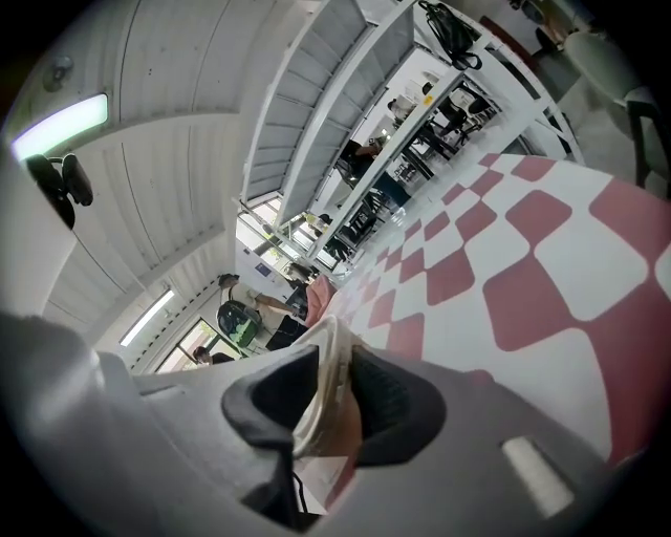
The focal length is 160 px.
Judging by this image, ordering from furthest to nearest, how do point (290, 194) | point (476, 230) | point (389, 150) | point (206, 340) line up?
point (206, 340)
point (290, 194)
point (389, 150)
point (476, 230)

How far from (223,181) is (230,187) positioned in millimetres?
131

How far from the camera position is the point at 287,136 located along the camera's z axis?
1.225m

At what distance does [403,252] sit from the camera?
406mm

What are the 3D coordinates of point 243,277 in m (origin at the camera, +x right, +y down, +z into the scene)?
(-2.784, 0.286, 4.325)

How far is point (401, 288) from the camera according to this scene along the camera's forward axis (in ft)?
0.980

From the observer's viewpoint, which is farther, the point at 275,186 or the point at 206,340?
the point at 206,340

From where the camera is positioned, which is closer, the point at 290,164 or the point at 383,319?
the point at 383,319

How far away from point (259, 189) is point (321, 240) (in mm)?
931

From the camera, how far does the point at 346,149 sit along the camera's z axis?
4.919 ft

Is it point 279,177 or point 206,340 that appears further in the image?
point 206,340

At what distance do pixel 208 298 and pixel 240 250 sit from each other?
1821 mm

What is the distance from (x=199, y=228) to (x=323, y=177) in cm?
240.6

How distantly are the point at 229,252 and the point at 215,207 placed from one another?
1232mm

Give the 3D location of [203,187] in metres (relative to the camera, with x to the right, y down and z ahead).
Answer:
(-1.990, -1.205, 1.802)

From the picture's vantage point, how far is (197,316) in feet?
10.844

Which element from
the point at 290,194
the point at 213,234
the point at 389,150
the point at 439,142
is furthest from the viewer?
the point at 213,234

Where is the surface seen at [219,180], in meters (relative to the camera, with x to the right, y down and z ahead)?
(-1.815, -1.344, 1.937)

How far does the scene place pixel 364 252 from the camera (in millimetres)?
1510

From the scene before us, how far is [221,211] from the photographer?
2371 millimetres

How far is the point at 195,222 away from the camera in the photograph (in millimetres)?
2087

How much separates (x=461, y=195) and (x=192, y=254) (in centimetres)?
338.3

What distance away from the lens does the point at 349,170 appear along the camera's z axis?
1.576 meters
